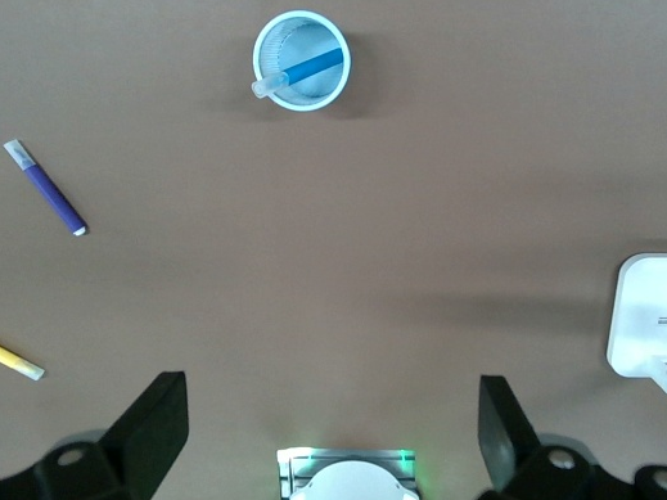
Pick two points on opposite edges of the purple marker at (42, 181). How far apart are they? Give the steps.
Real span ~ 13.4 cm
Opposite edges: (10, 141), (83, 233)
Span in pixels = sqrt((83 - 10)**2 + (233 - 141)**2) = 117 px
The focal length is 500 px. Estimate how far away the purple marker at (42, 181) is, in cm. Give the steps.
Distance from the camera = focal length * real span / span in pixels = 500 * 13.4 / 117 = 57.3 cm
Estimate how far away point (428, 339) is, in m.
0.65
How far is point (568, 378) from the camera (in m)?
0.66
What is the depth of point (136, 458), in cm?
11.7
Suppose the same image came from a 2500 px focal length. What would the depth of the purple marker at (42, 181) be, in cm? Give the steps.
Distance from the camera = focal length * real span / span in pixels = 2500 * 13.4 / 117 = 286.3 cm
